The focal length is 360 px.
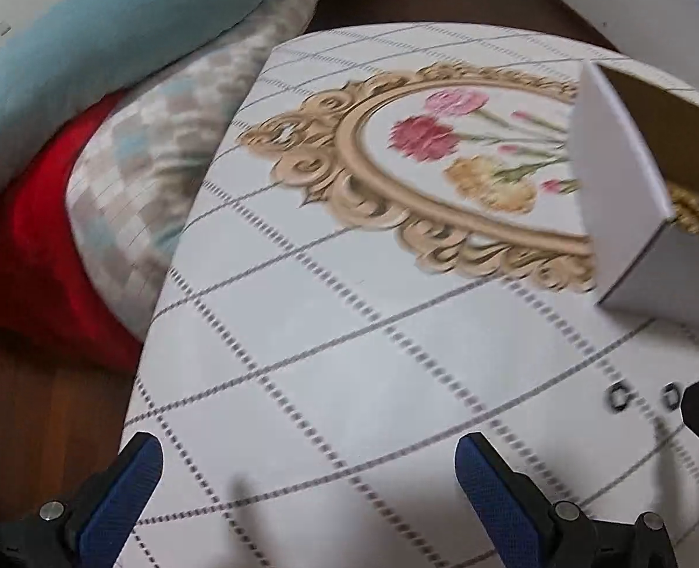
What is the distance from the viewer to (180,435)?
15.2cm

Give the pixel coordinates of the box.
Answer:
(624, 180)

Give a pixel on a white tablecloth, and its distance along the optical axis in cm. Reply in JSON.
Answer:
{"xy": [362, 343], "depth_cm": 16.0}

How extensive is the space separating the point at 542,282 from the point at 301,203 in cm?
13.9

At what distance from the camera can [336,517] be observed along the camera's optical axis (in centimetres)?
12.5

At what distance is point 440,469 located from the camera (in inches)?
5.06

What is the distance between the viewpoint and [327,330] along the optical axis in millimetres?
166

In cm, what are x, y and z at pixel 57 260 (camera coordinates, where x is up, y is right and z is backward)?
(3.2, -27.0, -25.2)

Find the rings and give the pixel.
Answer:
[620, 398]

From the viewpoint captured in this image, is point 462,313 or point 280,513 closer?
point 280,513

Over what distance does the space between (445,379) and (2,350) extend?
1449 mm

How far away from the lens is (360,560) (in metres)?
0.114

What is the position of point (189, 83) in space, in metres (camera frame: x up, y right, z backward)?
(0.213, -0.155, -0.300)

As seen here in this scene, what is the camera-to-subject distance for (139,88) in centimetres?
28.7

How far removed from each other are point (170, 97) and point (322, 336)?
289mm

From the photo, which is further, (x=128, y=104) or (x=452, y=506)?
(x=128, y=104)

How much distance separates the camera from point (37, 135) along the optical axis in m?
0.216

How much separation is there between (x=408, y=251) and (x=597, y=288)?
10.3 centimetres

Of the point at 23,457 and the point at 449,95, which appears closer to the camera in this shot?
the point at 449,95

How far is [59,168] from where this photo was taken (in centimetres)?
22.4
